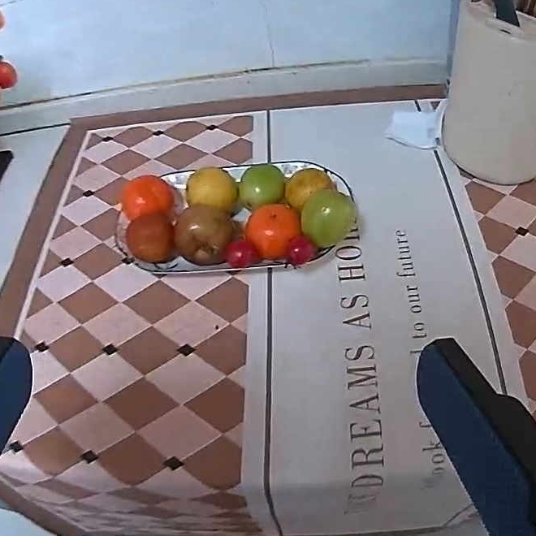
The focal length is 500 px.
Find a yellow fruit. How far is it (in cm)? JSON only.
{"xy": [210, 188], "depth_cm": 55.4}
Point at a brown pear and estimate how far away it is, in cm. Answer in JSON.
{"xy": [205, 234], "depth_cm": 51.0}
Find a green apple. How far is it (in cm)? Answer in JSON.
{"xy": [326, 218], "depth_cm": 48.7}
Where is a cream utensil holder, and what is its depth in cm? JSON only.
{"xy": [505, 106], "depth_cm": 49.1}
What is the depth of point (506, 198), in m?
0.544
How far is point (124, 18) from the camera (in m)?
0.686
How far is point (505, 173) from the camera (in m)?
0.545
